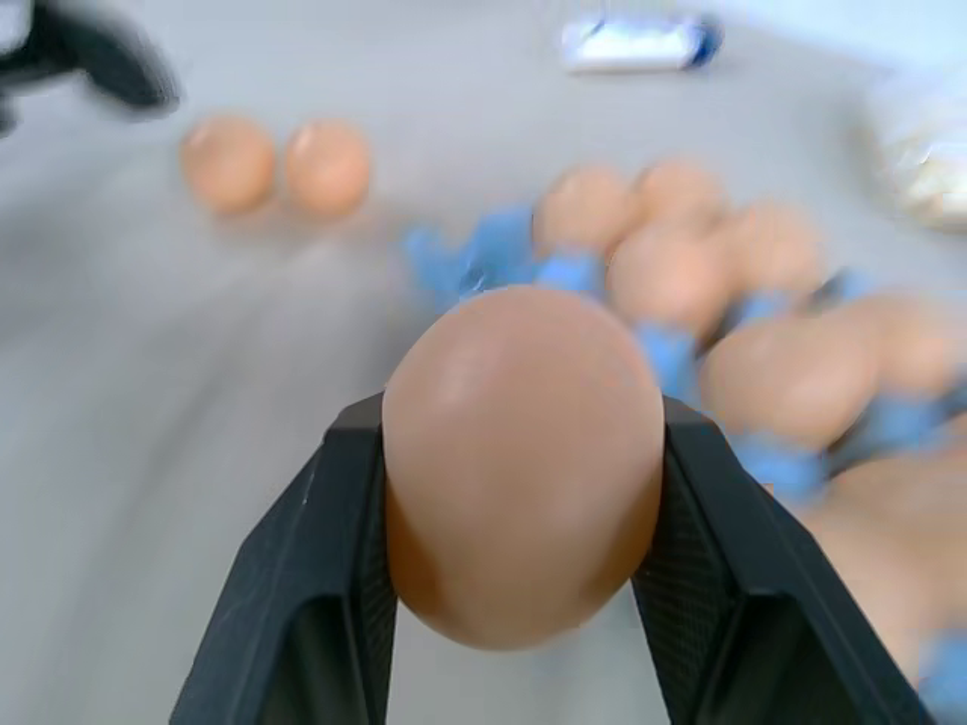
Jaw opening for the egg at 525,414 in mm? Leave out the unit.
33
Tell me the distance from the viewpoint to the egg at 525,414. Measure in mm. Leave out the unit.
69
